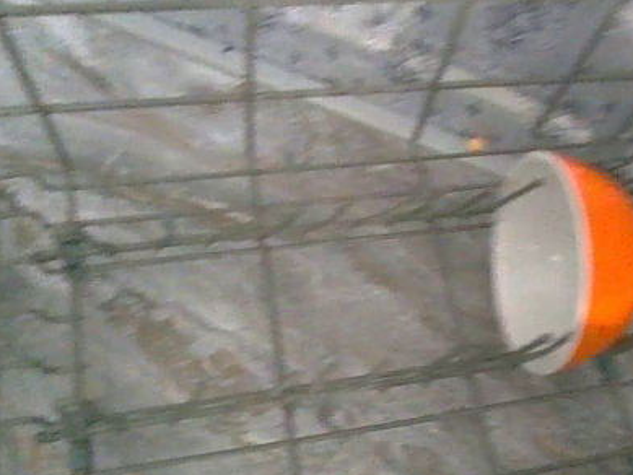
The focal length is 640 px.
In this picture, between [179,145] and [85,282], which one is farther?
[179,145]

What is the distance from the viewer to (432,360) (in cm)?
40.3

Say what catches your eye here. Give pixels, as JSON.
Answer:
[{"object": "grey wire", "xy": [256, 223]}, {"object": "orange bowl", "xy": [576, 257]}]

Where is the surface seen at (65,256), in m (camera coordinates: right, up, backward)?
(-0.144, -0.011, -0.377)

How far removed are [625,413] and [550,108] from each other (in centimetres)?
21.3

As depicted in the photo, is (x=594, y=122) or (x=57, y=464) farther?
(x=594, y=122)

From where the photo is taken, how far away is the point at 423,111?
0.47 metres

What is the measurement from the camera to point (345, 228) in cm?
44.1

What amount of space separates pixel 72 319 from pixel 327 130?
220 millimetres

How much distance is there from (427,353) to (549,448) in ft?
0.32

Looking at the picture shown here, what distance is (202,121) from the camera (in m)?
0.47

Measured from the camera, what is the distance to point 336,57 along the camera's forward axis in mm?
497

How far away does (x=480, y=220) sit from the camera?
0.46 metres

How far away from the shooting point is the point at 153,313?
1.321ft

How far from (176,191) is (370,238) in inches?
5.34

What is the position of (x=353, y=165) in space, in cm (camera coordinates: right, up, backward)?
(2.8, 5.2, -46.6)

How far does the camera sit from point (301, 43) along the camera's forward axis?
49.8 cm

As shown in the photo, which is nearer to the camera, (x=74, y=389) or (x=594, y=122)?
(x=74, y=389)
